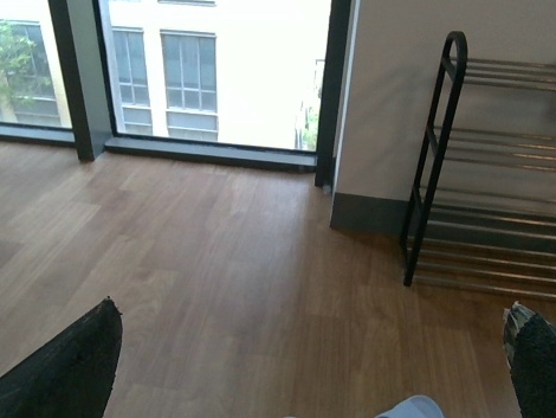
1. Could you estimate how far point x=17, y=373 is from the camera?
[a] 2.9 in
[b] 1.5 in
[a] 2.9 in
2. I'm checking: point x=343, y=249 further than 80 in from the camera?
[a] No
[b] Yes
[a] No
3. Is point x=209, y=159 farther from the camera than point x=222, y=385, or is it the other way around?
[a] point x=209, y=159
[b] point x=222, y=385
[a] point x=209, y=159
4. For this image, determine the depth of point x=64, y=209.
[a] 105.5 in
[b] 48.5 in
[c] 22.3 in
[b] 48.5 in
